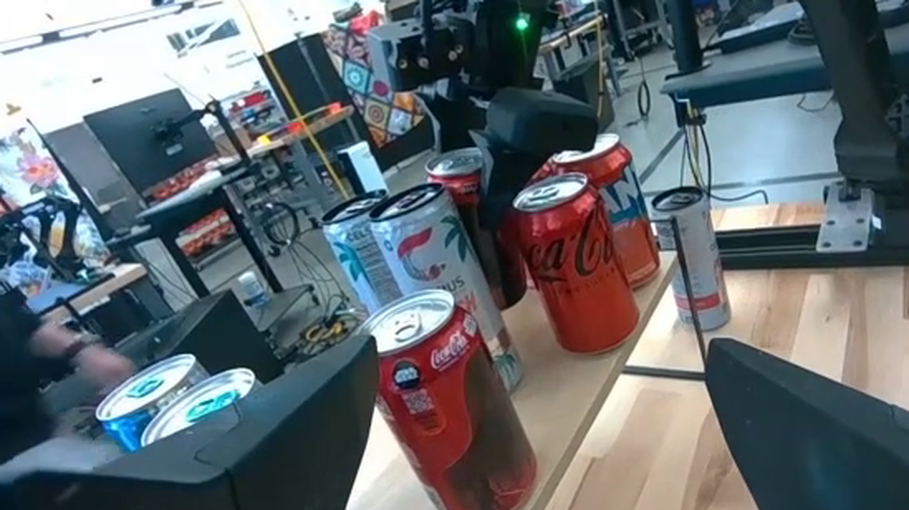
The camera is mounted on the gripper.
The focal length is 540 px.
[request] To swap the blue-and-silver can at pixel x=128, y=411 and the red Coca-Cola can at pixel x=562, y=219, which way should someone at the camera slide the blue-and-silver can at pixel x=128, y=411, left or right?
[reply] right
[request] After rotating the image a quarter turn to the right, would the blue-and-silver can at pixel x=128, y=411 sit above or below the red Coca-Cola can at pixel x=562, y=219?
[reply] above
